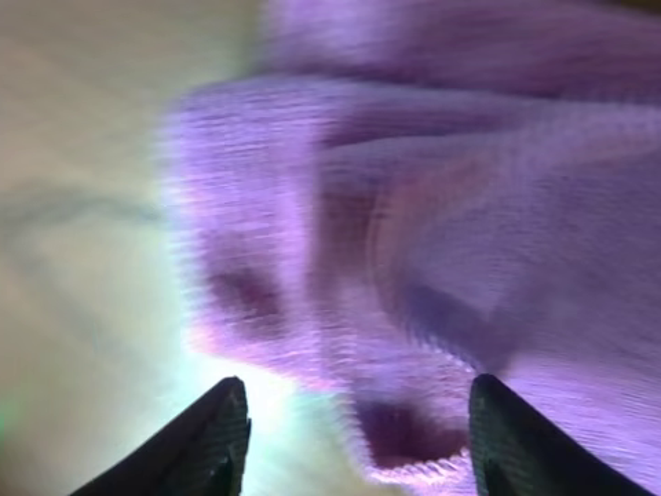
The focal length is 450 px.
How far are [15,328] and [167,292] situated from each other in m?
0.069

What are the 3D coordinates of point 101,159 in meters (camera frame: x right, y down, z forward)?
(-0.071, -0.028, 0.141)

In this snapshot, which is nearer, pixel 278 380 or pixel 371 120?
pixel 371 120

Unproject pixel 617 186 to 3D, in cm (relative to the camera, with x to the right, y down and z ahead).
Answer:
(6.9, -1.5, 10.2)

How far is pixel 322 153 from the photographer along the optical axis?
0.114m

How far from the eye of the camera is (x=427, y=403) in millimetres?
135

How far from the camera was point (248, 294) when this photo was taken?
133 mm

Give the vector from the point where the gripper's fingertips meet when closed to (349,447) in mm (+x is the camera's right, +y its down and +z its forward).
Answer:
(2, 38, 68)

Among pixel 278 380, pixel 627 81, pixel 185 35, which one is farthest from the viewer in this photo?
pixel 278 380

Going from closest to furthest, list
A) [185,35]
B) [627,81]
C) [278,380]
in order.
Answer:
[627,81] < [185,35] < [278,380]

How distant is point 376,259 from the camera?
119 millimetres

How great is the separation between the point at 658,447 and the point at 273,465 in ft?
0.434

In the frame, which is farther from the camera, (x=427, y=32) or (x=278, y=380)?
(x=278, y=380)

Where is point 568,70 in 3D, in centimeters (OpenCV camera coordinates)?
(5.4, -4.0, 9.8)

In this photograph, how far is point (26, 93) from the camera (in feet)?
0.453

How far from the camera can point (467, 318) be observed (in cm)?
12.3

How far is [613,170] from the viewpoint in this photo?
10.1cm

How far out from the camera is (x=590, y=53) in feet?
0.313

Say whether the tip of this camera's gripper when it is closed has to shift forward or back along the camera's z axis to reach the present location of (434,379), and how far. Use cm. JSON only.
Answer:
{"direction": "forward", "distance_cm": 3.7}

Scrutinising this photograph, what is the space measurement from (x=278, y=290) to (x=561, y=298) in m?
0.077

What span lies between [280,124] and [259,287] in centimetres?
4.7

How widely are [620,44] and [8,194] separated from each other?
0.182 meters

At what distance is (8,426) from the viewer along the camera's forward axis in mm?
197

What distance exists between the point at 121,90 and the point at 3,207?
0.210 ft

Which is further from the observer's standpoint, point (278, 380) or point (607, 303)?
point (278, 380)

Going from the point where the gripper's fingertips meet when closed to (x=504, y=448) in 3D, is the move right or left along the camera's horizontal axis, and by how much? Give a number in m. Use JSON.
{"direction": "right", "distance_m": 0.024}

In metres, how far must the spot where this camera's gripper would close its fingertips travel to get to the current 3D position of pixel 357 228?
0.046
